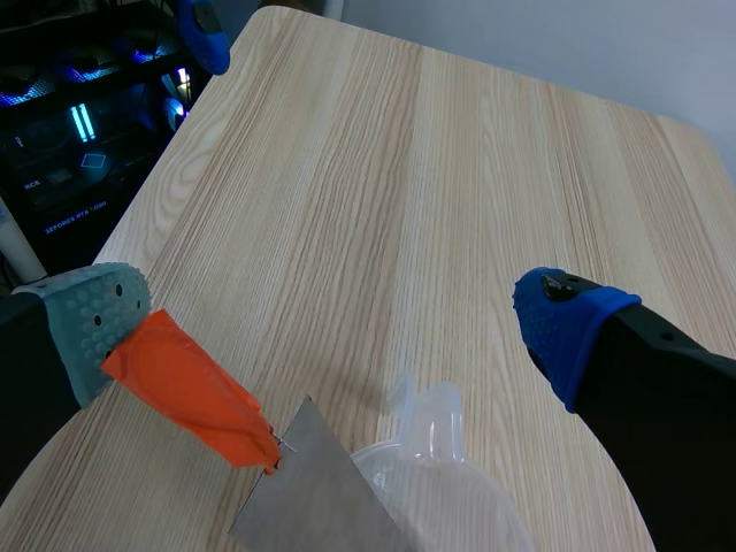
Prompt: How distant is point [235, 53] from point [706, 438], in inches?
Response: Estimated: 20.1 in.

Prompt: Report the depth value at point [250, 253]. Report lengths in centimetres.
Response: 32.8 cm or so.

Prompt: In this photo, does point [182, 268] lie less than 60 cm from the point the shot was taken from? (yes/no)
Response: Yes.

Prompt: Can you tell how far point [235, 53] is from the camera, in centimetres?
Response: Around 46.3 cm.

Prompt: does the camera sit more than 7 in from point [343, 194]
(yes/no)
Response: Yes.

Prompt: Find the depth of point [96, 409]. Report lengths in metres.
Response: That's 0.246 m.

